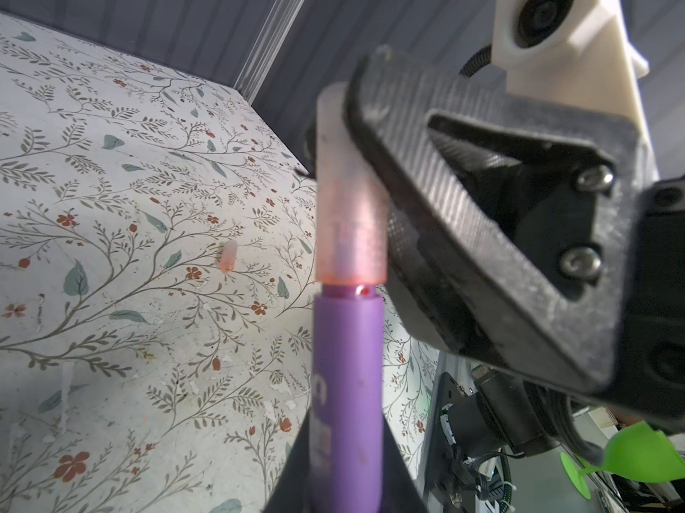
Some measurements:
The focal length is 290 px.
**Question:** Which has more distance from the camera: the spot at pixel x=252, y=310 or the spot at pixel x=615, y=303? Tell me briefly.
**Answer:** I'd go with the spot at pixel x=252, y=310.

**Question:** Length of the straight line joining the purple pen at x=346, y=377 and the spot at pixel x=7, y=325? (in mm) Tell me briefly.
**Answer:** About 248 millimeters.

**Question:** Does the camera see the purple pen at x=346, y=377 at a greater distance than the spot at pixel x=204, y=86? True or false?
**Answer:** false

